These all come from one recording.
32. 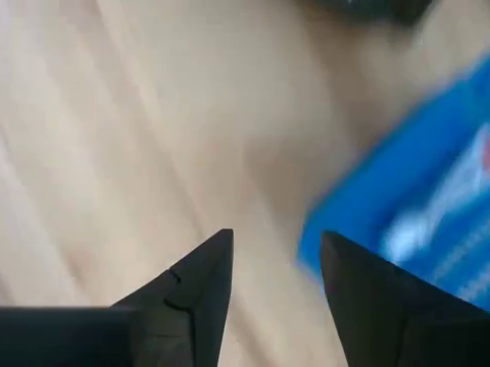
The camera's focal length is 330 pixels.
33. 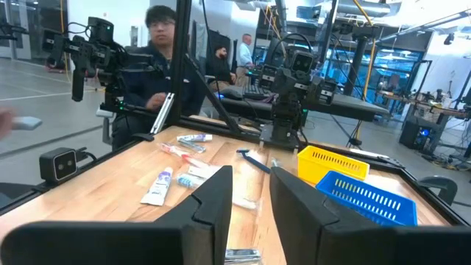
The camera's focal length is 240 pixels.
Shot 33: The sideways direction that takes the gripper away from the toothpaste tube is right.
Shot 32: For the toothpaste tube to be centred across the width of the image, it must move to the left.
